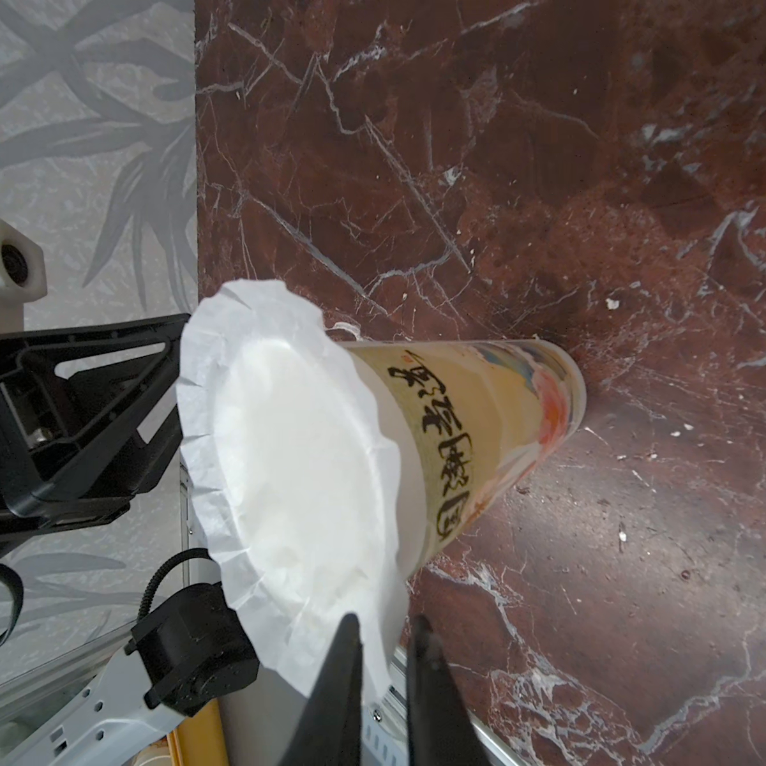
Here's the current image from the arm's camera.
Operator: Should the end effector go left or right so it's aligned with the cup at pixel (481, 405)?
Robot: right
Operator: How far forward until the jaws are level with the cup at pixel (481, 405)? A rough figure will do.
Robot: 0.07 meters
